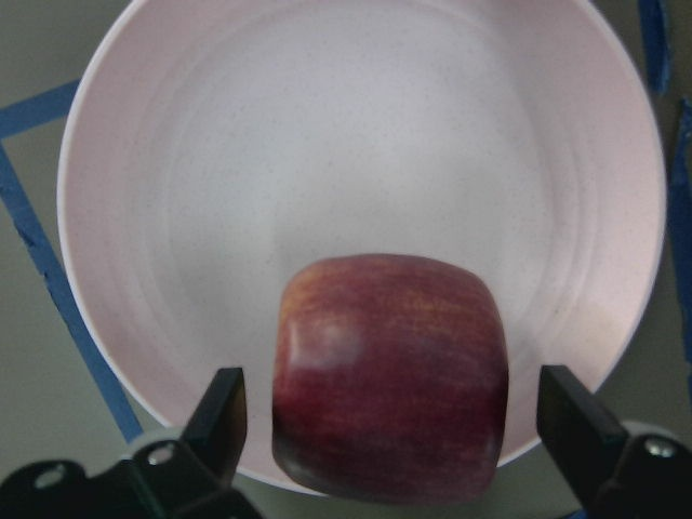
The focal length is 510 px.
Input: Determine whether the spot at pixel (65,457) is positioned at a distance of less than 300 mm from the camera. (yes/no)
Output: yes
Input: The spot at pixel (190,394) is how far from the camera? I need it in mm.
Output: 193
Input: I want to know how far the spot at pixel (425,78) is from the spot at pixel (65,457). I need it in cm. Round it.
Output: 22
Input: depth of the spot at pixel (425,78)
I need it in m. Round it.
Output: 0.17
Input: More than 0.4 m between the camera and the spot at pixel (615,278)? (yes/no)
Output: no
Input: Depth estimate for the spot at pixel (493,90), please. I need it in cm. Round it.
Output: 17
